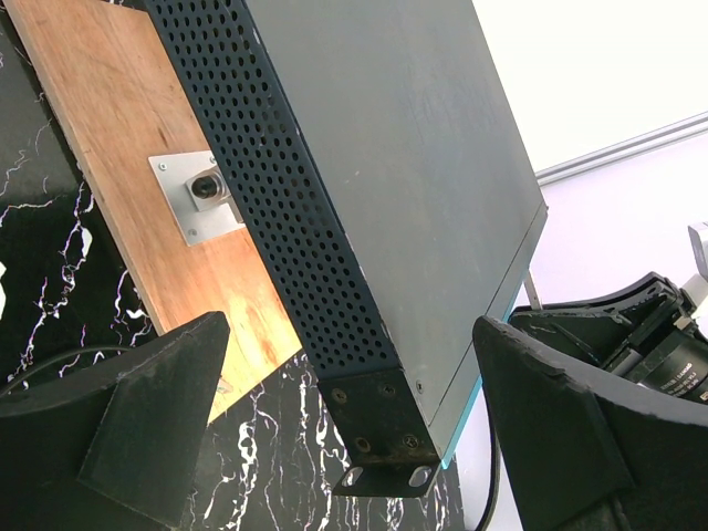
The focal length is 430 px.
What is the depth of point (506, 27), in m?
0.923
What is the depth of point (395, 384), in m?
0.163
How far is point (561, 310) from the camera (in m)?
0.370
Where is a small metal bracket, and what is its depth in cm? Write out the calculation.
Location: (205, 212)
Opposite edges: (178, 154), (216, 236)
Size in pixels = sqrt((216 - 178)**2 + (236 - 154)**2) = 90 px
True size ~ 10.0 cm
Distance from the camera = focal length * true size / size in pixels = 430 * 10.0 / 90 = 47.8 cm
